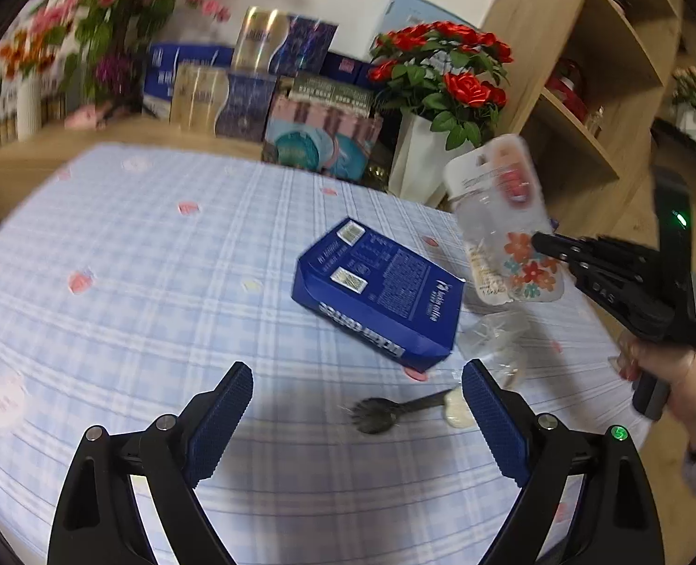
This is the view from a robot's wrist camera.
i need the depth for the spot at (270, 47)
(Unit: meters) 0.465 meters
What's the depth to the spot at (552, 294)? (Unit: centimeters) 23.4 centimeters
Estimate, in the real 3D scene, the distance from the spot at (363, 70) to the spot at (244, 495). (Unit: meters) 0.794 meters
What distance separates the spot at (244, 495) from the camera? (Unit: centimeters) 13.1 centimeters
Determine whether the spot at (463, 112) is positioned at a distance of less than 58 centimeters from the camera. yes
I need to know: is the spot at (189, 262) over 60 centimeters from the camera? no
